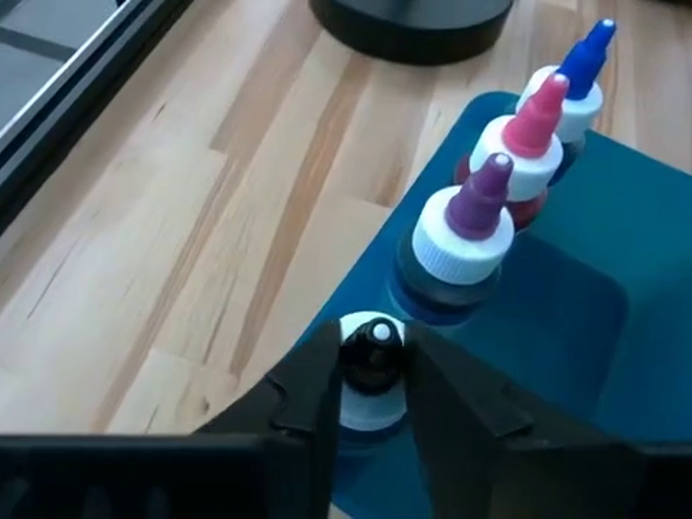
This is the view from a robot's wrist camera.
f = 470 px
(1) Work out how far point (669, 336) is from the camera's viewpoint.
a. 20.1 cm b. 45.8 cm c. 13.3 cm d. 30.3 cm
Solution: a
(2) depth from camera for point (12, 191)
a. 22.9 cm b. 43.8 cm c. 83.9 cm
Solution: a
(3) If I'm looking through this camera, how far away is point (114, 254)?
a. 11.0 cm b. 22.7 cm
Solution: b
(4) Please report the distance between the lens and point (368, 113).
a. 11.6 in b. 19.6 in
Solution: a
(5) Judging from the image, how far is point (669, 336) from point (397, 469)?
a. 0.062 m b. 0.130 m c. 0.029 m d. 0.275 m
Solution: b
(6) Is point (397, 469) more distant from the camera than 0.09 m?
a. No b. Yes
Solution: b
